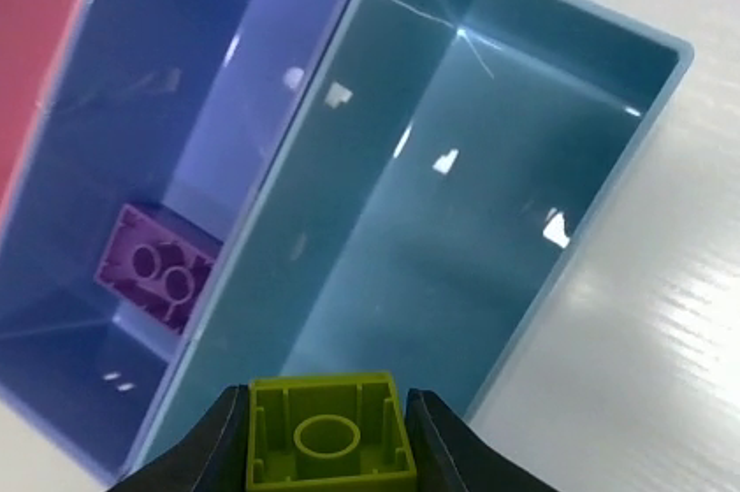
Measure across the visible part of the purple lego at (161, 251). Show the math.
Real size ≈ 3.4 cm
Edges: (136, 305), (176, 221)
Size in pixels = √((176 − 136)² + (305 − 221)²) = 93 px
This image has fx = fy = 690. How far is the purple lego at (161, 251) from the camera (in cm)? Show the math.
Distance from the camera = focal length × real size ÷ size in pixels = 690 × 3.4 ÷ 93 = 25.2 cm
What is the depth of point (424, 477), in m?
0.117
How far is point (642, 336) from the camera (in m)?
0.210
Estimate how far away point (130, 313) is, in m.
0.274
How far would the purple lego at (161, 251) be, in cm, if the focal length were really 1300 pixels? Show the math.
Distance from the camera = focal length × real size ÷ size in pixels = 1300 × 3.4 ÷ 93 = 47.5 cm
